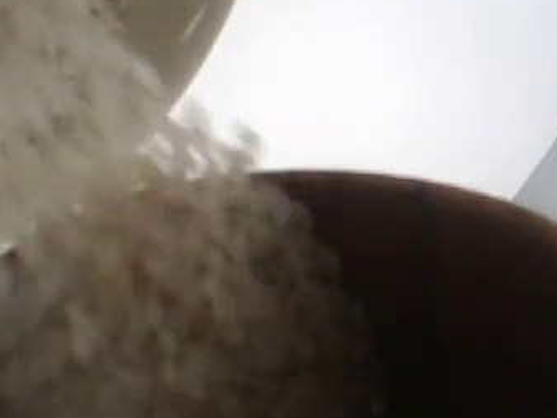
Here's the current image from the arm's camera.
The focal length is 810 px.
<question>What's the straight distance from point (332, 90) over to the wooden cup at (539, 367), in centimeters?</question>
<answer>20.5</answer>
<question>Please compare the wooden cup at (539, 367) and point (486, 68) and say which is nearer to the camera.</question>
<answer>wooden cup at (539, 367)</answer>
<question>In this picture, how far from the camera is point (476, 274), in centimeters?</question>
<answer>11.2</answer>
<question>Is point (332, 90) nearer to the point the photo was taken from than point (325, 196)?</question>
<answer>no</answer>
<question>What's the camera's distance to point (355, 85), in centimeters?</question>
<answer>31.1</answer>
<question>Point (388, 317) is how far from the camera, in centimeters?</question>
<answer>12.0</answer>
<question>Find the depth of point (534, 319). I need it in centimeters.</question>
<answer>10.5</answer>
